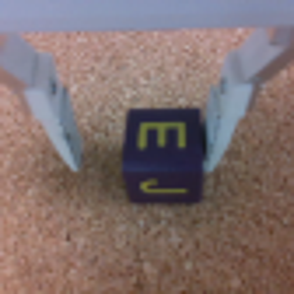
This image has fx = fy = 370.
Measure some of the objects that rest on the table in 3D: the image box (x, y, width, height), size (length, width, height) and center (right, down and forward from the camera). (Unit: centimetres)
- purple letter cube: [122, 108, 81, 95]; [4.0, 3.7, 3.2]; [0.9, 0.5, 18.2] cm

